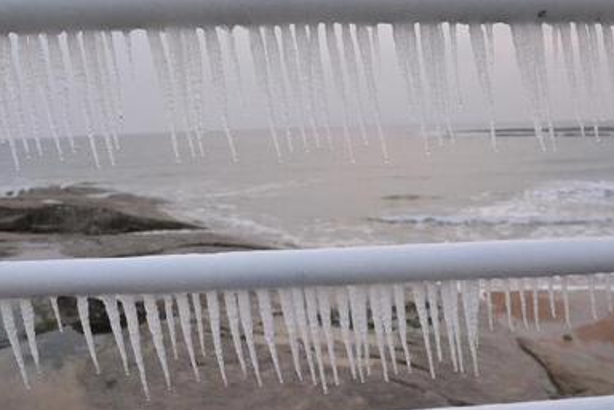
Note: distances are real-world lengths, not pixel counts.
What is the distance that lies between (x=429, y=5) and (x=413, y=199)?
13917 millimetres

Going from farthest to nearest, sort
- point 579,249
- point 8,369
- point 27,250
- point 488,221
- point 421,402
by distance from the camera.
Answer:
point 488,221 → point 27,250 → point 8,369 → point 421,402 → point 579,249

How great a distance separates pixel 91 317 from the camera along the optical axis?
4.81 meters

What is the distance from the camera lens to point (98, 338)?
407 cm

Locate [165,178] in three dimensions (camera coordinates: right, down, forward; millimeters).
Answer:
(-6037, -1112, 22245)

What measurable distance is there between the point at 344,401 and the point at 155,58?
2.63 meters

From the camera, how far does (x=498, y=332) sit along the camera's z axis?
433 centimetres

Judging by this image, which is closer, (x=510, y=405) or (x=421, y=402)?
(x=510, y=405)

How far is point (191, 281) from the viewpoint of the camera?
32.0 inches

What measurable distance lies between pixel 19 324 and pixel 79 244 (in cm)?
360

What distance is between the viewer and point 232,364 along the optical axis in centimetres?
347

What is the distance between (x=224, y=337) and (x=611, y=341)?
303 cm

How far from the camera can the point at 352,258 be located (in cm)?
84

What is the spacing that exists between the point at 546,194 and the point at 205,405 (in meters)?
13.2

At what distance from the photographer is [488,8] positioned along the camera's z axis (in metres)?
0.56

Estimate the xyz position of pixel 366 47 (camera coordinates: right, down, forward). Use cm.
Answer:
(6, -17, 59)

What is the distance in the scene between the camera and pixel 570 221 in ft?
33.9

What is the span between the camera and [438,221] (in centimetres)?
1116

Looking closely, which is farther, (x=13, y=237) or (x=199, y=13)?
(x=13, y=237)

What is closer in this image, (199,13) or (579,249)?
(199,13)

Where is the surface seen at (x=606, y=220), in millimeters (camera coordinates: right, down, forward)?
(5417, 302, 10449)

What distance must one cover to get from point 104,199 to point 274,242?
6.78 m

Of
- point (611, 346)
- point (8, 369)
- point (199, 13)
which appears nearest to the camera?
point (199, 13)
